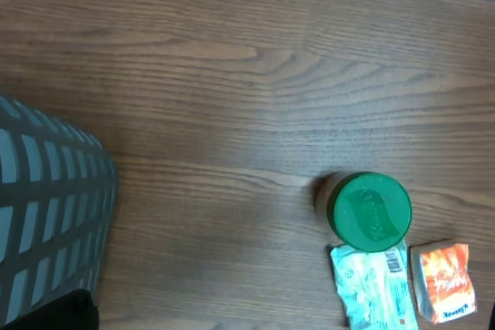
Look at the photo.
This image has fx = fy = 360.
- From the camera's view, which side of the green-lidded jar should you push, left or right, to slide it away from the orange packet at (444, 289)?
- right
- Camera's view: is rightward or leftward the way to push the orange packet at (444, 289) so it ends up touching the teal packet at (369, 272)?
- leftward
